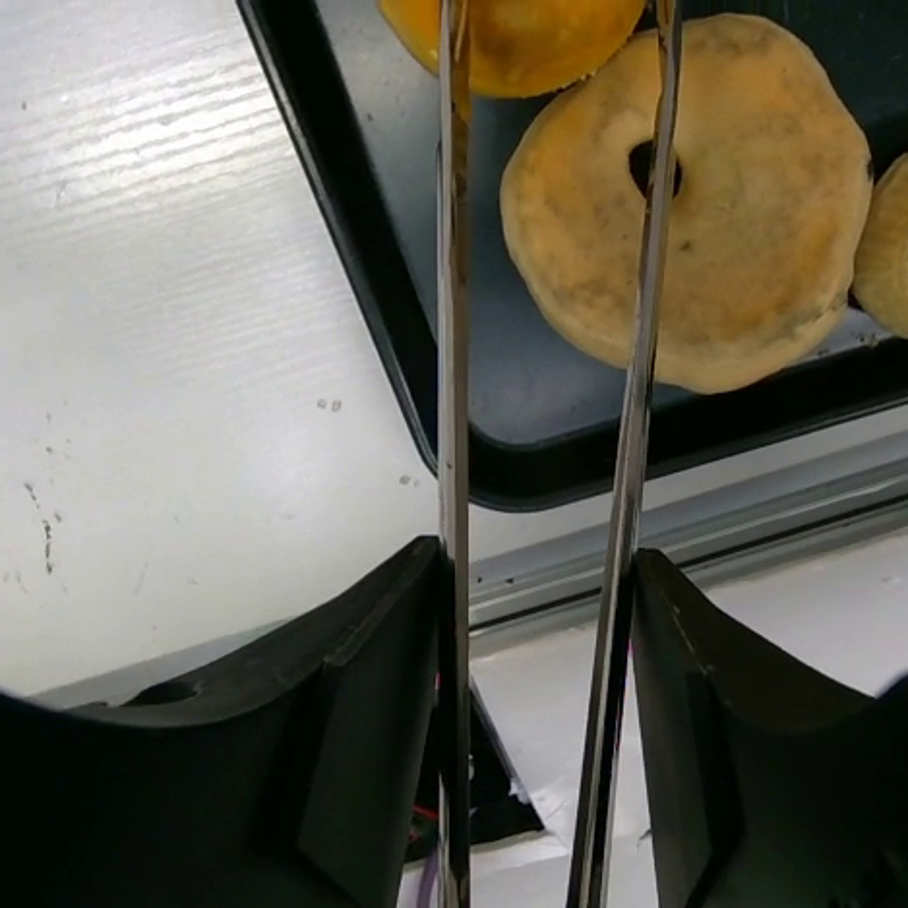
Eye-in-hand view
forward gripper travel left to the bread located at column 527, row 35 ... 133 millimetres
sideways alignment to the bread located at column 527, row 35 ... left: 5 millimetres
